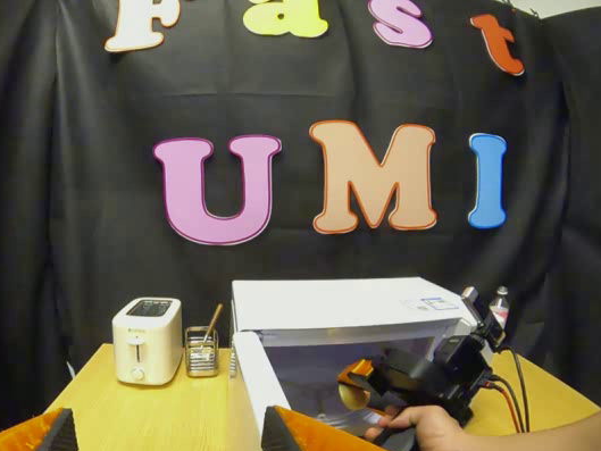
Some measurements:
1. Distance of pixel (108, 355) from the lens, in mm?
About 702 millimeters.
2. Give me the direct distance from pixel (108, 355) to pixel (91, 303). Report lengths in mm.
About 168 millimeters.
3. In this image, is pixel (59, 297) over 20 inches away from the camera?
Yes.
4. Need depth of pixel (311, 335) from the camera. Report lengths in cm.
About 43.4 centimeters.
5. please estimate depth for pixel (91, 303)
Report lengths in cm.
About 78.0 centimeters.
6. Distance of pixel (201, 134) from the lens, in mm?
About 842 millimeters.
